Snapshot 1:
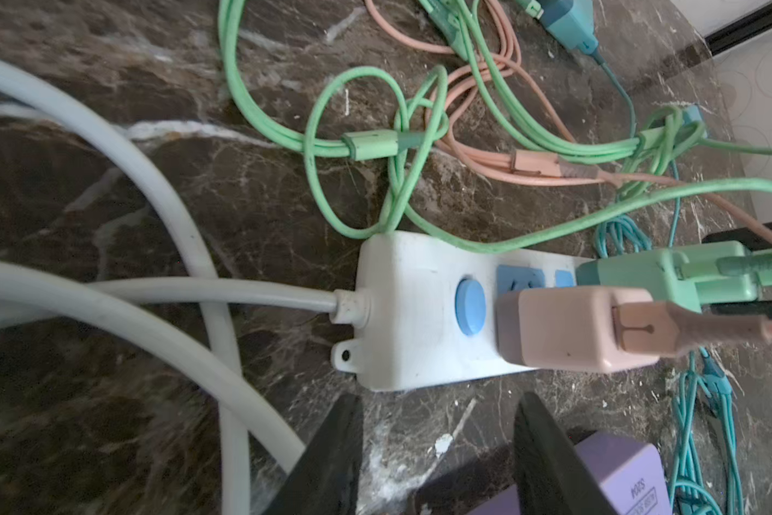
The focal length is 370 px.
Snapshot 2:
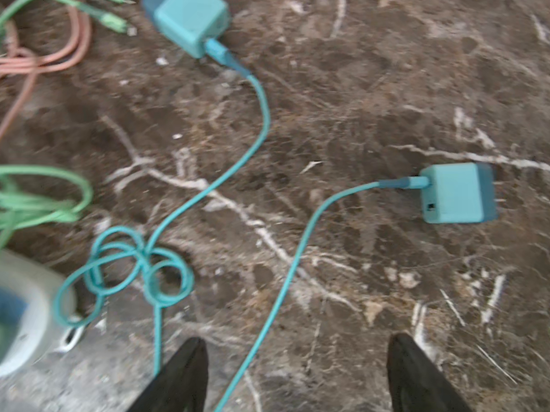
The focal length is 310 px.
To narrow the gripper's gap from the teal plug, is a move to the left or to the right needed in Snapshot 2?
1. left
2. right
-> 1
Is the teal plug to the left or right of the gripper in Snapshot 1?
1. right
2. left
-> 1
